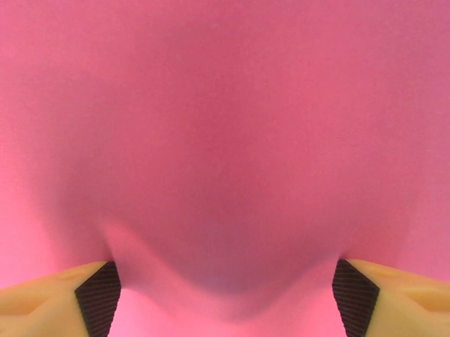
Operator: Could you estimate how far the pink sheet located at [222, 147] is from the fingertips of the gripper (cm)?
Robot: Around 4.6 cm to the pink sheet located at [222, 147].
